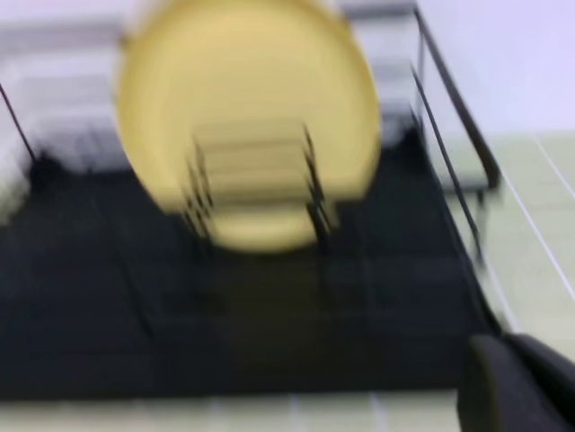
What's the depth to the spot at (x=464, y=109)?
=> about 0.411m
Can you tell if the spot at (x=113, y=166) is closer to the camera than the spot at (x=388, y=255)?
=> no
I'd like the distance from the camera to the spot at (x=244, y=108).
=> about 0.428m
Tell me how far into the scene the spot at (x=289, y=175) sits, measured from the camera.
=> about 0.439m
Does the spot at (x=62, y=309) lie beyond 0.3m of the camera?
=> yes
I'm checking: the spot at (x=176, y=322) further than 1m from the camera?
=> no
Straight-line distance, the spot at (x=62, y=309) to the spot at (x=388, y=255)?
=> about 0.262m
